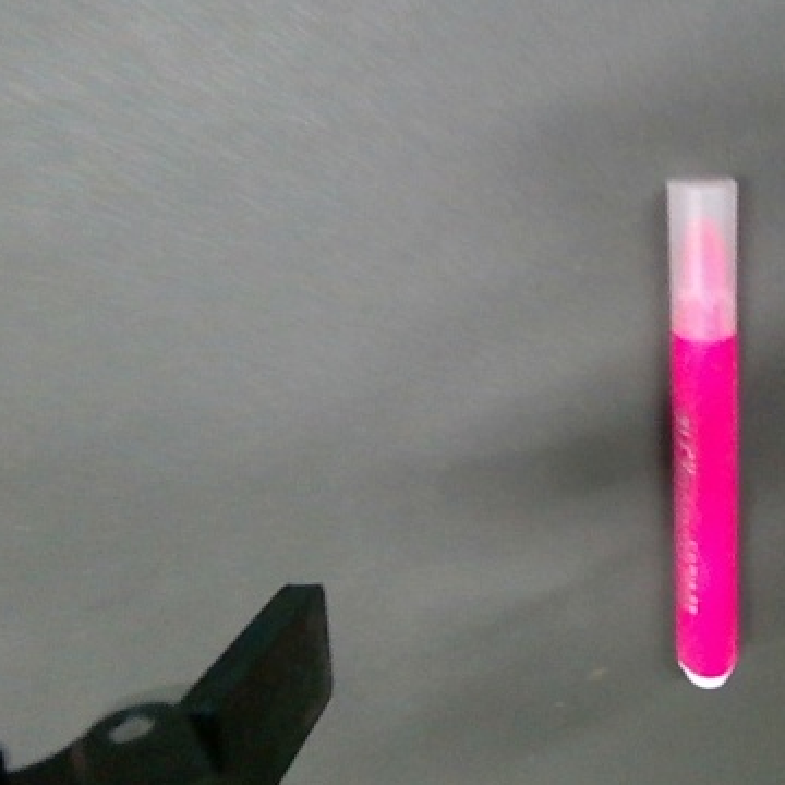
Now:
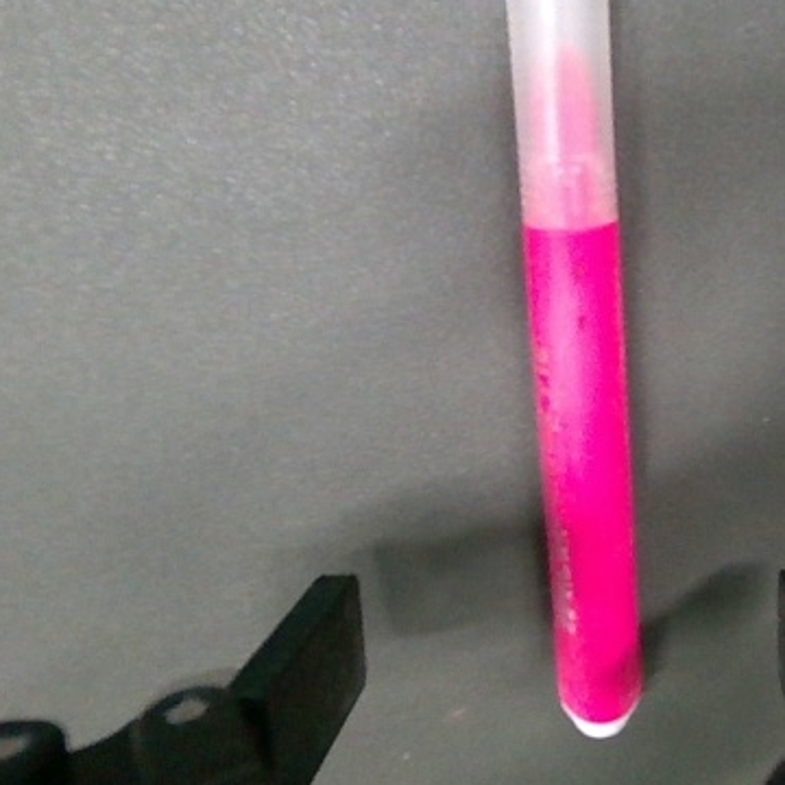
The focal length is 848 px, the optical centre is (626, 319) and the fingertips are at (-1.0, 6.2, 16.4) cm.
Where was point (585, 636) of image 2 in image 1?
[704, 614]
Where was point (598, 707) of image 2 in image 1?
[708, 666]
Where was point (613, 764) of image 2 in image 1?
[722, 706]
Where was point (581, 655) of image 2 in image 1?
[700, 627]
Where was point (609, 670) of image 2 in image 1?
[717, 641]
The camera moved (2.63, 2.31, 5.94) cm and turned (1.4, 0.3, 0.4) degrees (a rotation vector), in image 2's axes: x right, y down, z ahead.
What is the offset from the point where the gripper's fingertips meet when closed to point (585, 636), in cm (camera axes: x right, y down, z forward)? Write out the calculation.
In image 1: (704, 614)
Lens distortion: small
Without the rotation = (704, 614) rotated by (-1.4, -0.3, -0.4) degrees = (702, 637)
Parallax in x = 702 − 585 = 117 px
Pixels from centre = 702 − 626 = 76 px
Depth = (focal length × move right − pixels from centre × move ahead) / parallax = (848 × 2.63 − 76 × 5.94) / 117 = (2230.24 − 451.44) / 117 = 1778.8 / 117 = 15.2 cm
Right of the camera = (x − centre x) × depth / focal length = (585 − 626) × 15.2 / 848 = -0.7 cm
Down from the camera = (y − centre y) × depth / focal length = (636 − 319) × 15.2 / 848 = 5.7 cm
Offset = (right, down, depth) − fingertips = (-0.7, 5.7, 15.2) − (-1.0, 6.2, 16.4) = (0.3, -0.5, -1.2) cm
Is that point where the fingertips would close? yes
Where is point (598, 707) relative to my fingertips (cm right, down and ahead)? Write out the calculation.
In image 1: (708, 666)
Lens distortion: small
Without the rotation = (708, 666) rotated by (-1.4, -0.3, -0.4) degrees = (707, 690)
Parallax in x = 707 − 598 = 109 px
Pixels from centre = 707 − 626 = 81 px
Depth = (focal length × move right − pixels from centre × move ahead) / parallax = (848 × 2.63 − 81 × 5.94) / 109 = (2230.24 − 481.14) / 109 = 1749.1 / 109 = 16.0 cm
Right of the camera = (x − centre x) × depth / focal length = (598 − 626) × 16.0 / 848 = -0.5 cm
Down from the camera = (y − centre y) × depth / focal length = (707 − 319) × 16.0 / 848 = 7.3 cm
Offset = (right, down, depth) − fingertips = (-0.5, 7.3, 16.0) − (-1.0, 6.2, 16.4) = (0.5, 1.1, -0.4) cm
Is that point where the fingertips would close? maybe
